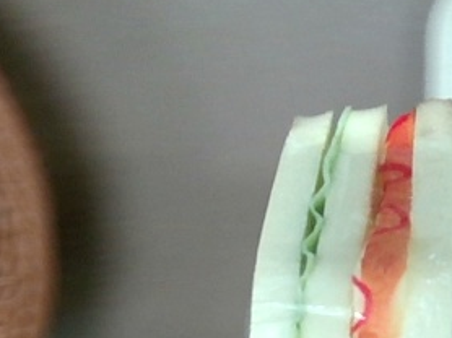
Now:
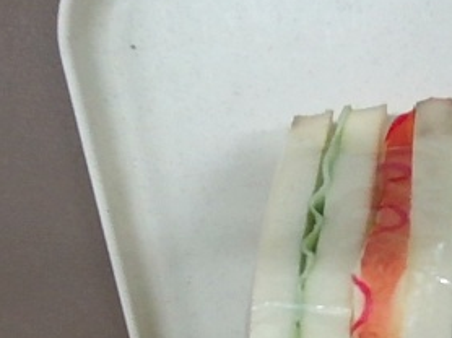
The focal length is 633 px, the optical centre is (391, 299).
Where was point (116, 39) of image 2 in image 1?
out of view
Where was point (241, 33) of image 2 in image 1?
out of view
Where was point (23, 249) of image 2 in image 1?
hidden
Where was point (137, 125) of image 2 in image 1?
out of view
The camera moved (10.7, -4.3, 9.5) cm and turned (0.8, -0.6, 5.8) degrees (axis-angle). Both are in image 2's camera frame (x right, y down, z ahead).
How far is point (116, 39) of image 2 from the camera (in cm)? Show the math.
In image 1: out of view, so can't triangulate
Depth ≈ 19.3 cm
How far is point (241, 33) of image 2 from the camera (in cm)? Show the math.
In image 1: out of view, so can't triangulate
Depth ≈ 19.3 cm
